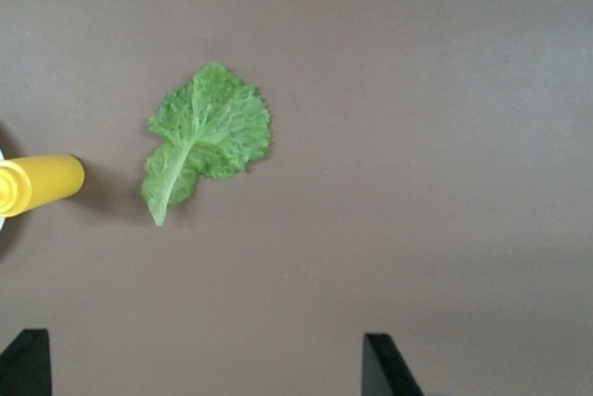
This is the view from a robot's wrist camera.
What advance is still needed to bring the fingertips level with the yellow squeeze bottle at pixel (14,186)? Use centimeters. about 27.4 cm
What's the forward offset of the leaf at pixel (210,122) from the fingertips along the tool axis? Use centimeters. about 40.1 cm
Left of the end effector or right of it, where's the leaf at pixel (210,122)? left
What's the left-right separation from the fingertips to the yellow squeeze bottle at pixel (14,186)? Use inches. left by 6.9 in
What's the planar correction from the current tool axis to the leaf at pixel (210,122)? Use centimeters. left by 2.3 cm, up by 4.4 cm
